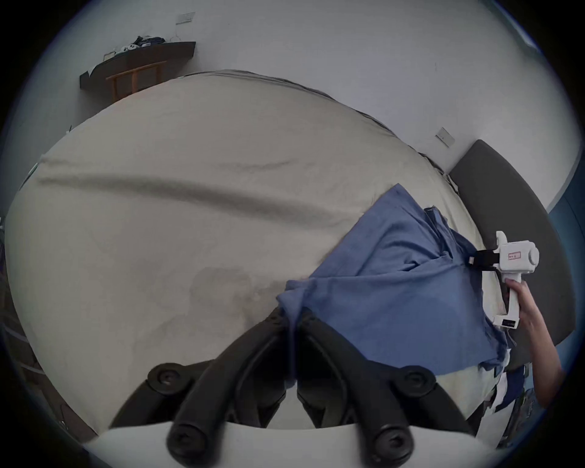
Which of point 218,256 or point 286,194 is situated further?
point 286,194

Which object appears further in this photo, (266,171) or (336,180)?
(336,180)

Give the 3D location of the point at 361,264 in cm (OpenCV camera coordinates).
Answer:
(8.3, 3.7, 19.8)

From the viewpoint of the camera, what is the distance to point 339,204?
0.26 m

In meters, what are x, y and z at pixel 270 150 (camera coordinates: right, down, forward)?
(-0.039, -0.148, 0.283)

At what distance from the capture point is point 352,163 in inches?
14.38

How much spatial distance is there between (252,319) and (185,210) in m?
0.13

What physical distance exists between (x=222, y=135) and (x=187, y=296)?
0.931 feet

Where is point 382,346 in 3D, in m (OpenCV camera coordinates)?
(0.098, 0.124, 0.149)

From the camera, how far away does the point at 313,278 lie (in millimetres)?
169

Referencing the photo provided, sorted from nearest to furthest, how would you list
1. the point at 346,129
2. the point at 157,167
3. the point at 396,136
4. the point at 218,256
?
1. the point at 218,256
2. the point at 157,167
3. the point at 346,129
4. the point at 396,136

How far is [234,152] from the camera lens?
0.820ft

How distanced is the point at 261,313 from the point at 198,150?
0.830ft

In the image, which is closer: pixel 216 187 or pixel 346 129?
pixel 216 187

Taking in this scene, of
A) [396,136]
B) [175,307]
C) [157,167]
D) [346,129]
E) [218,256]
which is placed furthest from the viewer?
[396,136]

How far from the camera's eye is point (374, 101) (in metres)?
0.85

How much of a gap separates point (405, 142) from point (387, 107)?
31.1 centimetres

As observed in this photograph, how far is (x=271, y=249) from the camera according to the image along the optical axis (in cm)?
17.7

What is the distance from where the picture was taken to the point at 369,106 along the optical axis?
88.7 cm

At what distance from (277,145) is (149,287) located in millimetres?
301

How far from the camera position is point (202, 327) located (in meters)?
0.12

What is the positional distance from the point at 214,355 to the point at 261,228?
0.13m

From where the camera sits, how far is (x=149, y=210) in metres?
0.15
